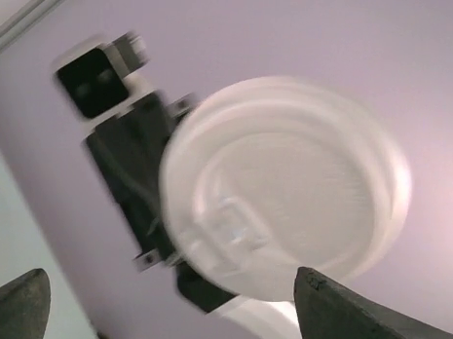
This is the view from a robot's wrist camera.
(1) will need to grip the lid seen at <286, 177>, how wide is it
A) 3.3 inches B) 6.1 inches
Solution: A
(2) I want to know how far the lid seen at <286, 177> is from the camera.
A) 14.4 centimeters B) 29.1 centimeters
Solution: A
